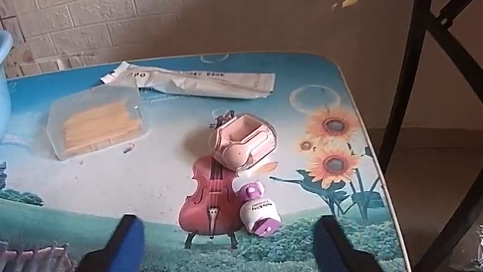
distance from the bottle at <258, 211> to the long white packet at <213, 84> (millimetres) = 163
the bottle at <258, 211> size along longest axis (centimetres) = 3.5
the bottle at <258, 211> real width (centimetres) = 2.2
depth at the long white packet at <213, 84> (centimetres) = 32.6
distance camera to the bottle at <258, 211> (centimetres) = 19.8
